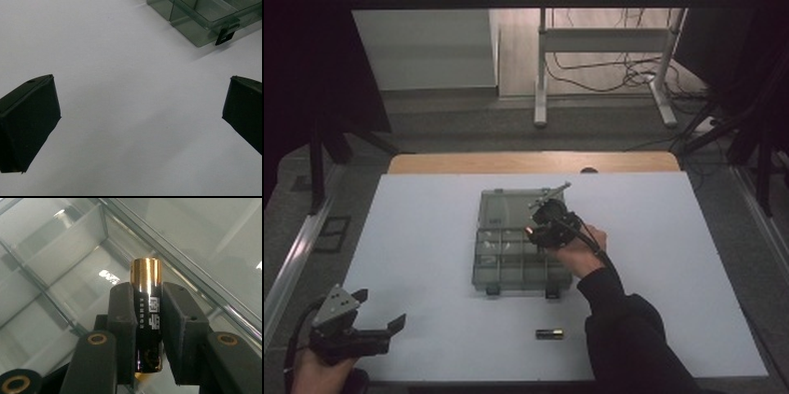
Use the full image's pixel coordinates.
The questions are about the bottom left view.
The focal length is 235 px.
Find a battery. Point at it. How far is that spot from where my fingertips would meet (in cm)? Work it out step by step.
Where the fingertips would meet: pixel (143, 306), depth: about 11.2 cm
Battery: pixel (146, 309), depth: about 10.0 cm
Ahead = object depth - fingertip depth = 10.0 - 11.2 = -1.2 cm
Right of the fingertips: about 0.0 cm
Down from the fingertips: about 0.1 cm
Total distance = sqrt(ahead^2 + right^2 + down^2) = sqrt((-1.2)^2 + 0.0^2 + 0.1^2) = 1.2 cm
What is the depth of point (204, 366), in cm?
7.2
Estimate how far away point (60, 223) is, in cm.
19.3
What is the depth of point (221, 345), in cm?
6.7
